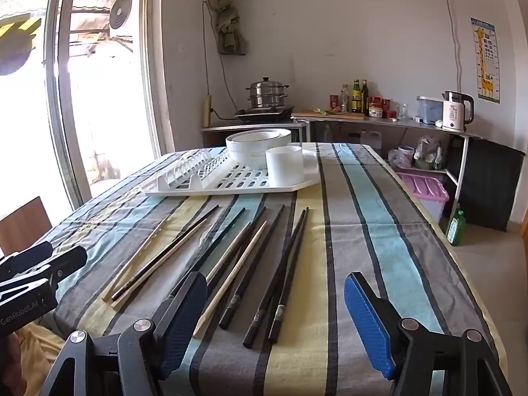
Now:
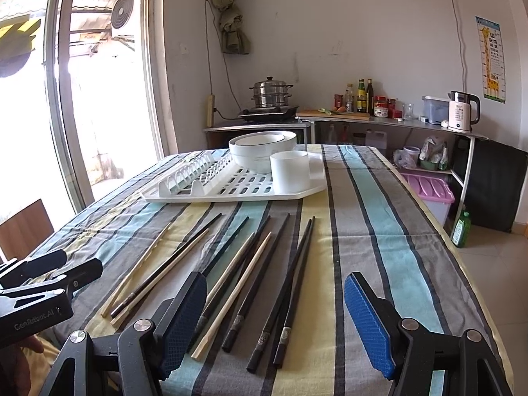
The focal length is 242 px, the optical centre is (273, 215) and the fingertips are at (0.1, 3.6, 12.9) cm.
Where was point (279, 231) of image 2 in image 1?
[274, 221]
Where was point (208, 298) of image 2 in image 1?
[206, 280]
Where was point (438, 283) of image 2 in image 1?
[428, 267]
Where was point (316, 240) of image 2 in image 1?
[310, 228]
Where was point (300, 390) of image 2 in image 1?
[294, 363]
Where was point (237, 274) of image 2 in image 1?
[233, 259]
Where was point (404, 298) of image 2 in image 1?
[395, 281]
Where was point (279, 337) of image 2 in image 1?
[273, 314]
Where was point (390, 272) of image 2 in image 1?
[381, 257]
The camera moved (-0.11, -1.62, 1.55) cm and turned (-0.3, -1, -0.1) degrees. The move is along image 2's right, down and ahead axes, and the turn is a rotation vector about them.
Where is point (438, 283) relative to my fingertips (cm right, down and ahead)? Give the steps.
Match in image 1: (428, 267)
Lens distortion: too large to triangulate
Depth ≈ 21.0 cm
Right of the camera ≈ 18.0 cm
Down from the camera ≈ 7.5 cm
From the fingertips = (right, down, depth) − fingertips = (18.0, 7.5, 21.0) − (0.1, 3.6, 12.9) = (17.9, 3.9, 8.1) cm
Would closing now pinch that exact spot? no
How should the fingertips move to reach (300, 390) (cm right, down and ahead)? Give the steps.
Match in image 1: (294, 363)
Lens distortion: too large to triangulate
Depth ≈ 13.9 cm
Right of the camera ≈ 1.9 cm
Down from the camera ≈ 12.6 cm
From the fingertips = (right, down, depth) − fingertips = (1.9, 12.6, 13.9) − (0.1, 3.6, 12.9) = (1.8, 9.0, 1.0) cm
Would closing now pinch that exact spot? no
